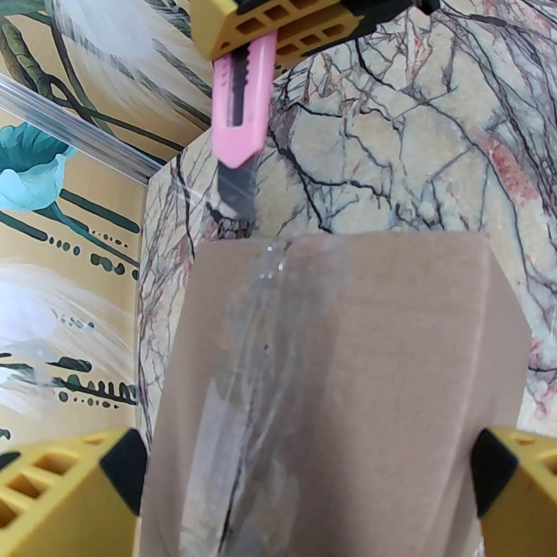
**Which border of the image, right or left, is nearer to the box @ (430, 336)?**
Right

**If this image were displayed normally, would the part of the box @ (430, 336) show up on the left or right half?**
Right

